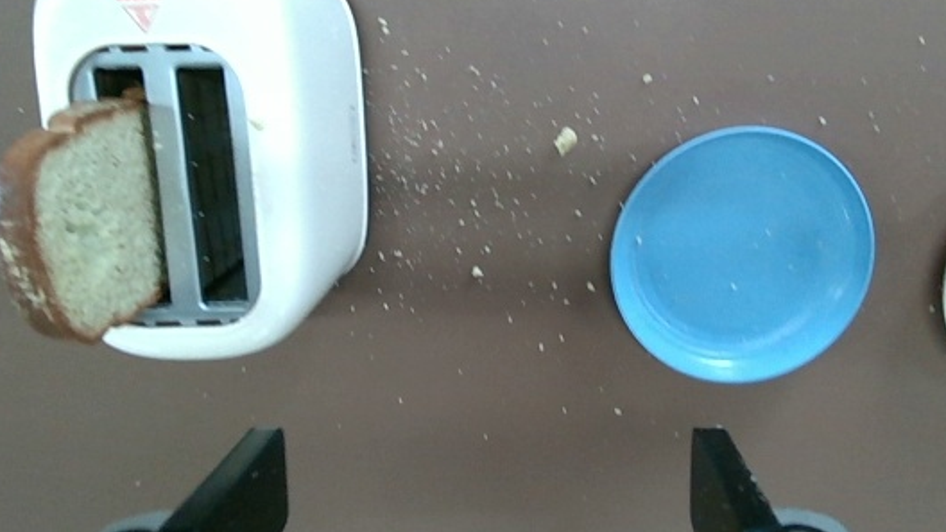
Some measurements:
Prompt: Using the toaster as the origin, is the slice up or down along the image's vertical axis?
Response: Down.

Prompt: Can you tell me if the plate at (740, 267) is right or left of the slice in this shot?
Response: Right.

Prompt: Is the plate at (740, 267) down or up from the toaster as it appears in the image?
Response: Down.

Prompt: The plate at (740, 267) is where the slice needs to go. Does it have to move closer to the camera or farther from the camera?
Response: Farther.

